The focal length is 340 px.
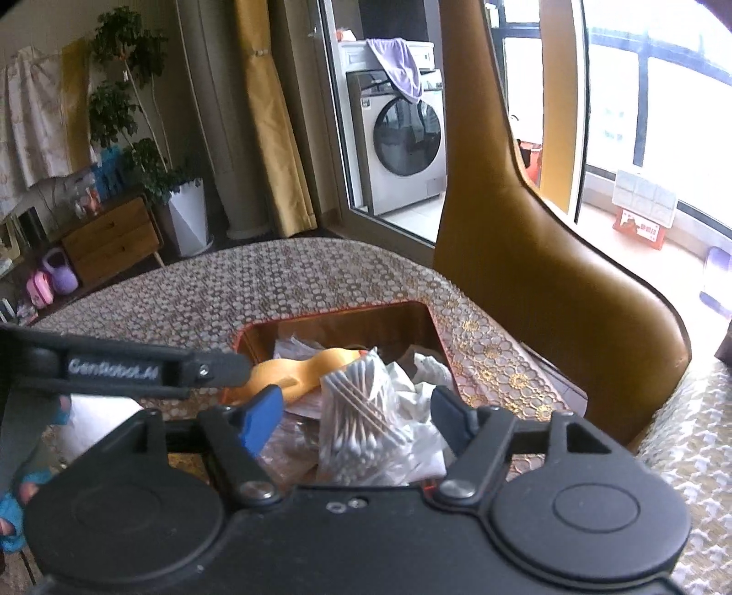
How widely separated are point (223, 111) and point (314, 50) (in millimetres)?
514

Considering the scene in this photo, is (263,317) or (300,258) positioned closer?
(263,317)

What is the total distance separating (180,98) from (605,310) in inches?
76.59

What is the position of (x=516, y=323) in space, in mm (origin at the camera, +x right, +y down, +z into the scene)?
(302, 22, 607)

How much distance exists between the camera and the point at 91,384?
0.311ft

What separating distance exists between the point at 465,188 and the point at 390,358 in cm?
48.1

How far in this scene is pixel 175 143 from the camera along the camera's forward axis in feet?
4.75

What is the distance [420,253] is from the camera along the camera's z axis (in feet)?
4.10

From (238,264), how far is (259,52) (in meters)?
1.24

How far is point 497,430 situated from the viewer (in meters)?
0.09

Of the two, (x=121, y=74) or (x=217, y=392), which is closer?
(x=217, y=392)

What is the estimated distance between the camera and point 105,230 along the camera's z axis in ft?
4.25

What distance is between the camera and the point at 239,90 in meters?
1.29

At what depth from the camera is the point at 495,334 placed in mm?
336

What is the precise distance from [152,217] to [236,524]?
5.878 ft

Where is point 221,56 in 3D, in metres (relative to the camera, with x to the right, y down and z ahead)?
(-0.645, -1.186, 1.147)

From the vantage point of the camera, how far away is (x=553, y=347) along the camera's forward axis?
0.54 metres

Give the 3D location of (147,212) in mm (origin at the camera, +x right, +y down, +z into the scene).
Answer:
(-1061, -495, 1400)

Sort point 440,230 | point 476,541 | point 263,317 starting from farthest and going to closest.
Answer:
point 440,230
point 263,317
point 476,541

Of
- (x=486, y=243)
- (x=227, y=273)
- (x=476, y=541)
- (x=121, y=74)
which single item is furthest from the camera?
(x=121, y=74)

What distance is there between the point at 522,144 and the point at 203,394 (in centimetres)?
232.8

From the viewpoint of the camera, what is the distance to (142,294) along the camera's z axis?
1.665 ft

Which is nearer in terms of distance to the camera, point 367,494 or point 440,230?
point 367,494
